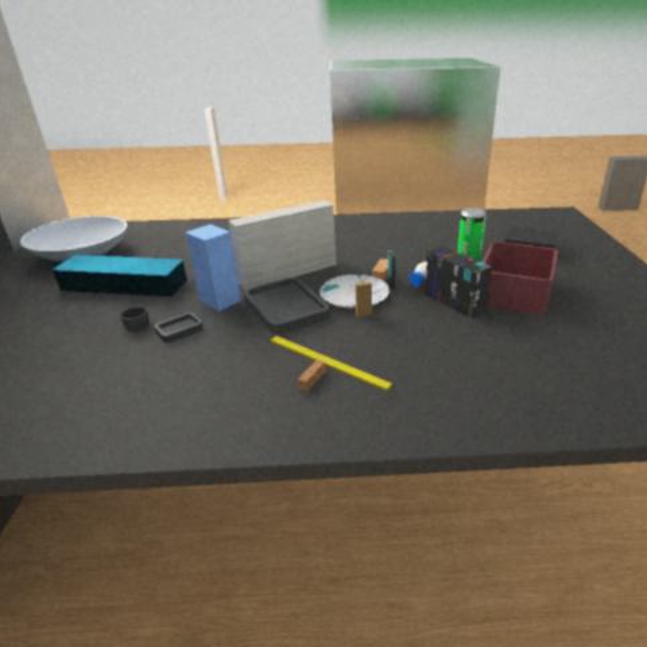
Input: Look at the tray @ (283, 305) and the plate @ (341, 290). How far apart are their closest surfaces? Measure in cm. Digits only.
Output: 1
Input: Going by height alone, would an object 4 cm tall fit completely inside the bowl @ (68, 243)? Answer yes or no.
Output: yes
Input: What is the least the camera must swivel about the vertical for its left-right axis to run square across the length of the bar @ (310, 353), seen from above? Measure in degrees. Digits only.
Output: 49
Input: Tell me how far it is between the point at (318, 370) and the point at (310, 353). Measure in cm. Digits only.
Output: 7
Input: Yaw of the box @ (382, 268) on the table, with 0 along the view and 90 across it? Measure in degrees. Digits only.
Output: 25
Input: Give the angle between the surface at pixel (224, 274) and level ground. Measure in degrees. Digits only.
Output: 90
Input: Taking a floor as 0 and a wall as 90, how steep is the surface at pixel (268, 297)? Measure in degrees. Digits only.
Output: 2
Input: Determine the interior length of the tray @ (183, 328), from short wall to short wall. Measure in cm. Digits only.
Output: 6
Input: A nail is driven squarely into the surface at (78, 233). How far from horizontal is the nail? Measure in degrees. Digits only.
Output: 52
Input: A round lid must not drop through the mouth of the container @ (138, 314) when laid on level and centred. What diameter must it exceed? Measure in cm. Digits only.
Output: 4
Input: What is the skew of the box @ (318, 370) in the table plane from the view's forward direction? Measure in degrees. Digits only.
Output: 32
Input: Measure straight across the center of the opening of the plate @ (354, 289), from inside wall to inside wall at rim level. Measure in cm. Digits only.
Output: 14
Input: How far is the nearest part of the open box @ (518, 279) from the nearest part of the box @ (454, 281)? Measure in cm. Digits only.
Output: 1
